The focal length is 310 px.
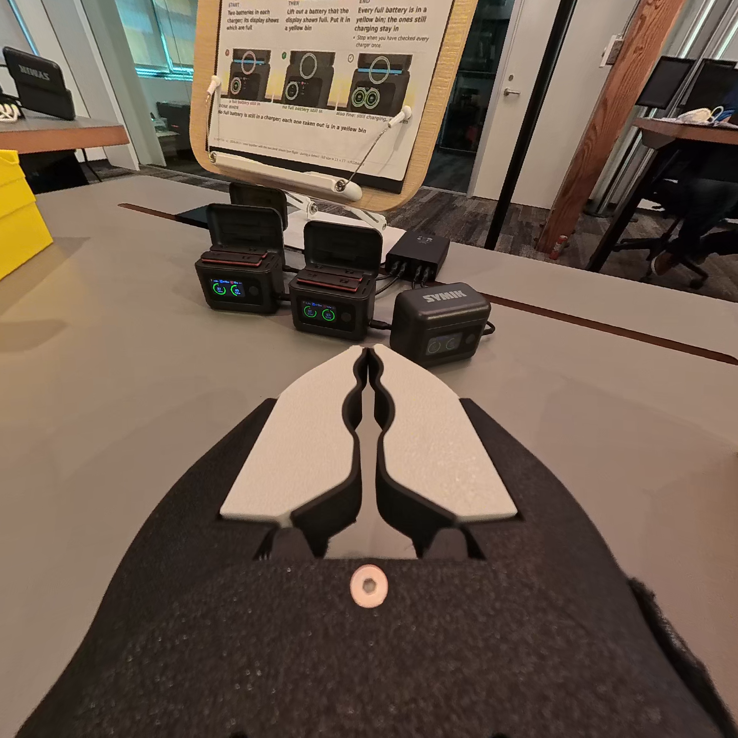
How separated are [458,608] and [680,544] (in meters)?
0.23

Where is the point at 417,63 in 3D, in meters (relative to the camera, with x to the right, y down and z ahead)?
(0.046, -0.286, 0.290)

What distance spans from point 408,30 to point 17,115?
31.40 inches

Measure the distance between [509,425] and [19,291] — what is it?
510mm

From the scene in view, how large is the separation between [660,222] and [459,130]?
7.285 feet

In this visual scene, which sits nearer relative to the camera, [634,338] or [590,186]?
[634,338]

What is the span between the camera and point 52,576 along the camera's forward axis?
0.15 meters

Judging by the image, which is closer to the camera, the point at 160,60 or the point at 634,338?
the point at 634,338

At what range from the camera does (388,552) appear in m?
0.17

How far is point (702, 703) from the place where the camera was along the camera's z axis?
0.13 metres

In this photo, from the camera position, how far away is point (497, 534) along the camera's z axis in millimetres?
60

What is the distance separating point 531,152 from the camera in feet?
10.09

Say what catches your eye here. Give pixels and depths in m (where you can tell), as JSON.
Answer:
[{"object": "charger screens", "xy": [225, 288], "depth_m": 0.310}, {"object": "windows", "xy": [160, 44]}]

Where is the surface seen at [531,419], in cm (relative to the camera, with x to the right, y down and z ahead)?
(12.8, 4.0, 24.5)

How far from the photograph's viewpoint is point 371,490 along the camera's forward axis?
19.4 cm

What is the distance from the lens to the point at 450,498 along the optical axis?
0.07 m

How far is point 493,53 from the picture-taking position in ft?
9.11

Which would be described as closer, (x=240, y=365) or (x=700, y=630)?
(x=700, y=630)
